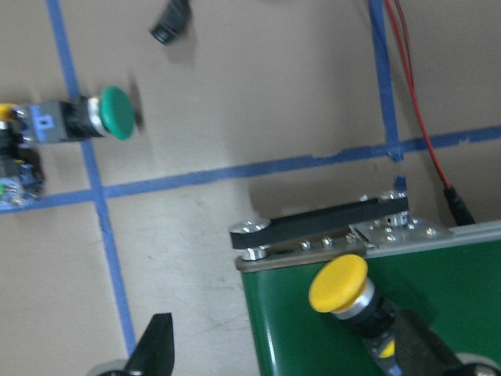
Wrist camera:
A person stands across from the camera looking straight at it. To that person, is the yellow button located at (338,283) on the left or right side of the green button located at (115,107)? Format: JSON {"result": "left"}
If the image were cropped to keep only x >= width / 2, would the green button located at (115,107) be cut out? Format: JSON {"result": "yes"}
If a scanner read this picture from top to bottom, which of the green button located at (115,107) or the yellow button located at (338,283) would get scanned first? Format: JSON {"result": "the green button"}
